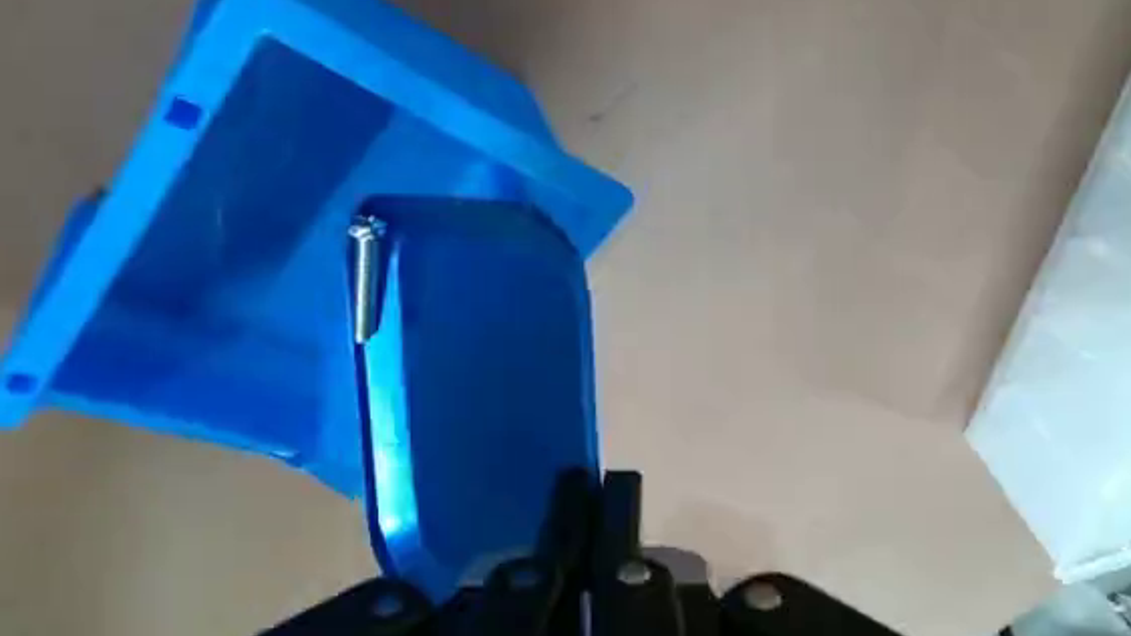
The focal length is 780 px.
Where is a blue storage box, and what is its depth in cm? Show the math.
Pixel: (190, 306)
Endpoints: (205, 439), (451, 42)
Apparent size = √((451 − 205)² + (439 − 42)²) = 467 px
Actual size ≈ 15.7 cm
Distance = focal length × actual size ÷ apparent size = 780 × 15.7 ÷ 467 = 26.2 cm
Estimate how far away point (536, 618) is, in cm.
9.9
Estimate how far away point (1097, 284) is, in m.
0.388
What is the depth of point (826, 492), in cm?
49.1
